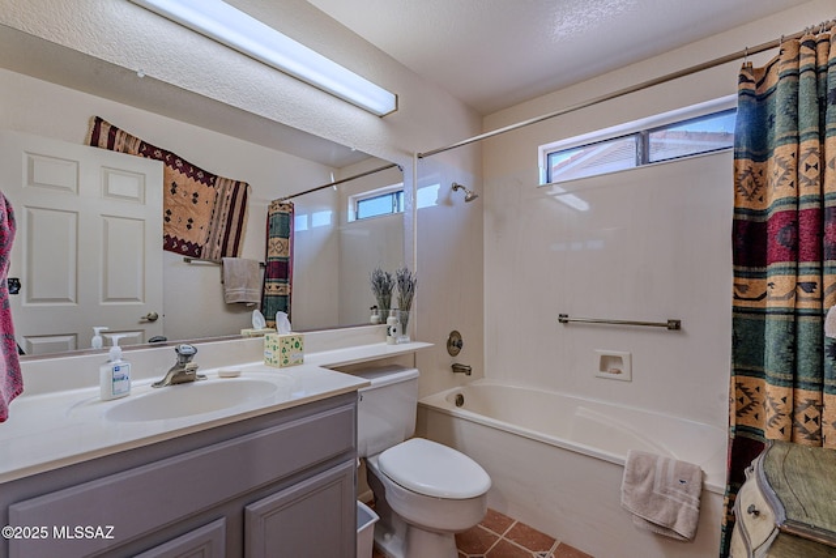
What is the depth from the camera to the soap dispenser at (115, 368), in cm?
101.7
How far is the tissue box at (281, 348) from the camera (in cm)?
142.8
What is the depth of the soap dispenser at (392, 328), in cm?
197.4
